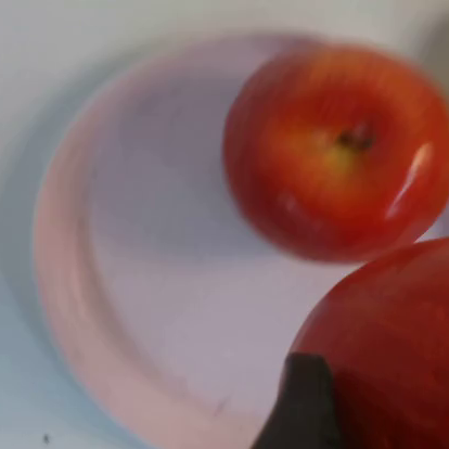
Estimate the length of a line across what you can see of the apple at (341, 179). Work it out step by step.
Physical size ≈ 7.1 cm
Edges: (341, 45), (341, 260)
Size in pixels = 260 - 45 = 215 px
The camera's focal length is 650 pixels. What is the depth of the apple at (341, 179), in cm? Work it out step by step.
Distance from the camera = focal length · physical size / size in pixels = 650 · 7.1 / 215 = 21.5 cm
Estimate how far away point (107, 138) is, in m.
0.278
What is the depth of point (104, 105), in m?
0.269
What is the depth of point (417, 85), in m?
0.216
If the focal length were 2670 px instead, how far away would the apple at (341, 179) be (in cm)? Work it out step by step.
Distance from the camera = focal length · physical size / size in pixels = 2670 · 7.1 / 215 = 88.2 cm
